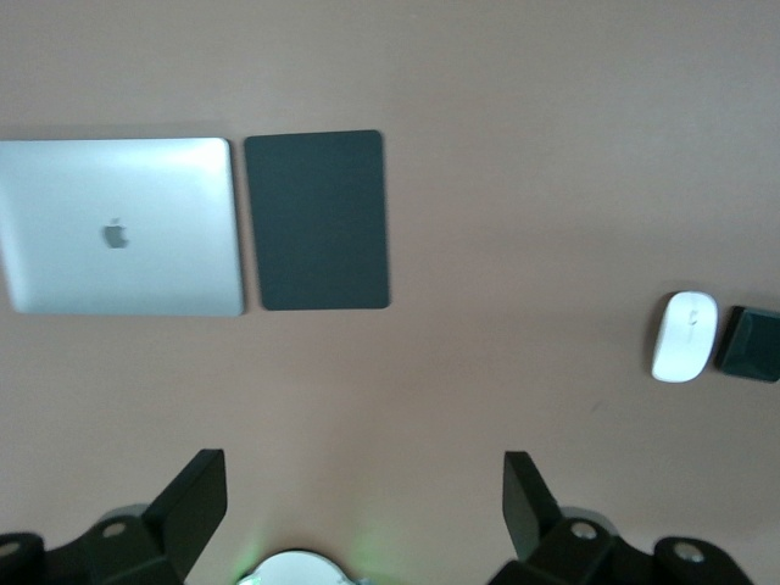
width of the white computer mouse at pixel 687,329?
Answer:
about 6cm
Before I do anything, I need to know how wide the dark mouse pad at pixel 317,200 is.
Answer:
about 16cm
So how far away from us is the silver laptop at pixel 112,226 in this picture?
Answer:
about 57cm
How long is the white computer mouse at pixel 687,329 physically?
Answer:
about 11cm
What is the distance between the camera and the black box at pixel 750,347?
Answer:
about 56cm
